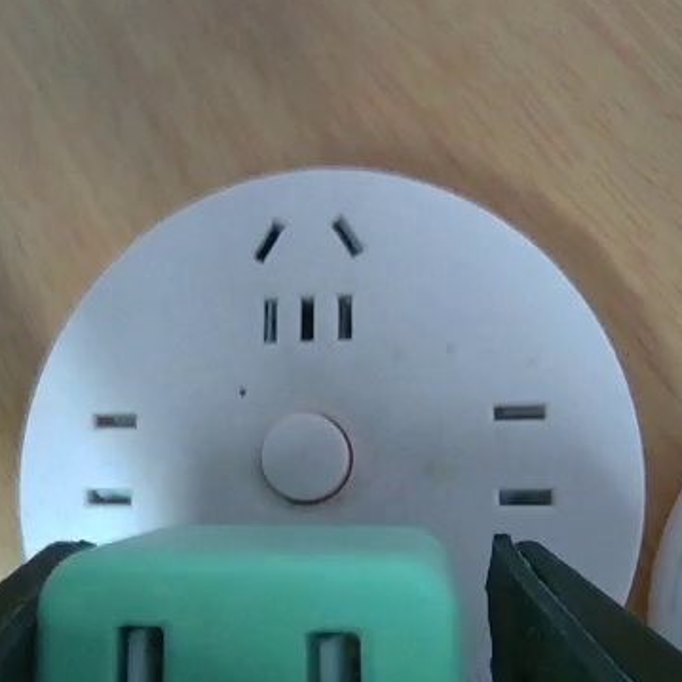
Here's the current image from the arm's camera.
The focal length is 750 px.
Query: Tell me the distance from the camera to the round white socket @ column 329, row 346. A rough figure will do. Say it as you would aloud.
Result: Five inches
